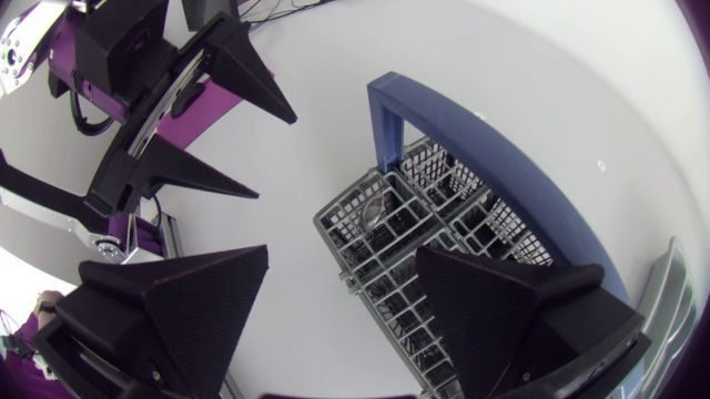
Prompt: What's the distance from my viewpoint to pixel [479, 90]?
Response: 356 mm.

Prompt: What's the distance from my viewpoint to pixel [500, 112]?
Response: 327 mm.

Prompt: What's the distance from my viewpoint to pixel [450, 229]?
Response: 156 mm.

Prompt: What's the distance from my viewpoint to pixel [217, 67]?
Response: 147 mm.

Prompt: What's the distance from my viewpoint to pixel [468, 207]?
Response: 160 mm.

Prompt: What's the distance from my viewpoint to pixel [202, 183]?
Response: 125 mm.

